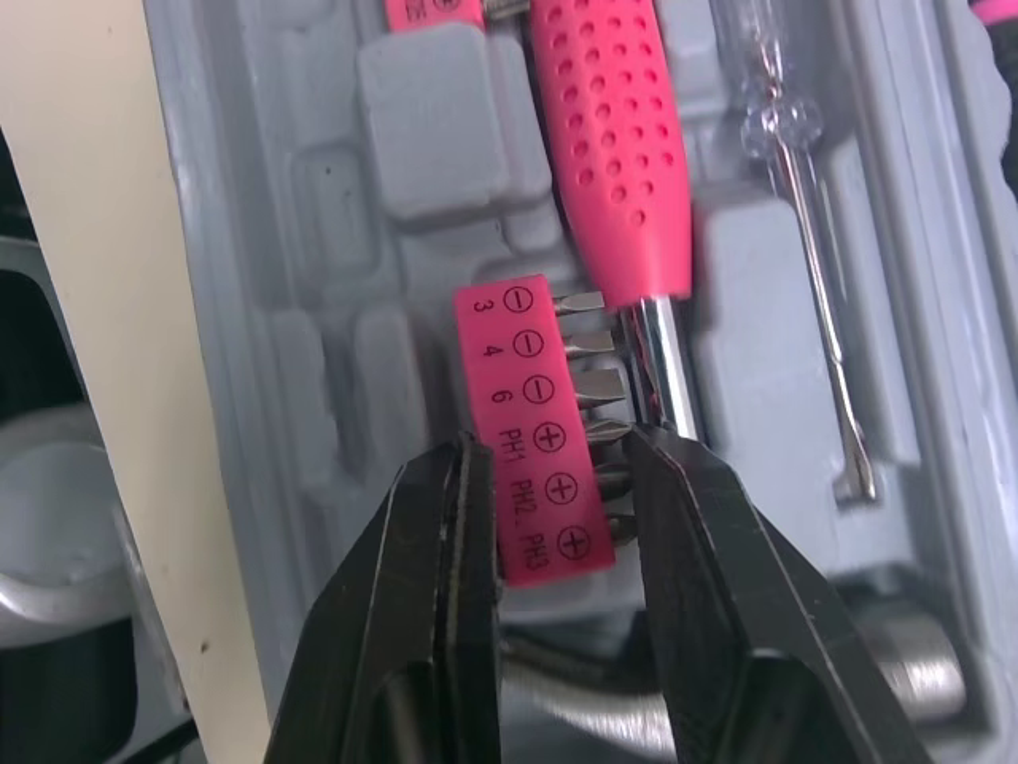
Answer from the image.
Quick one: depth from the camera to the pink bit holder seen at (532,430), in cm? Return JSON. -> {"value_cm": 9.3}
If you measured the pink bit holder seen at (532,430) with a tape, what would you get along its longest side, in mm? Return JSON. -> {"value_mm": 46}
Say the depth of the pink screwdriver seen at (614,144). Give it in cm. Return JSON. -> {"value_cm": 10.0}
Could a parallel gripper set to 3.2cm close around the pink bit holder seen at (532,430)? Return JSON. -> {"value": true}
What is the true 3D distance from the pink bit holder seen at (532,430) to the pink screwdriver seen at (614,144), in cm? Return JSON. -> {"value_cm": 4.8}
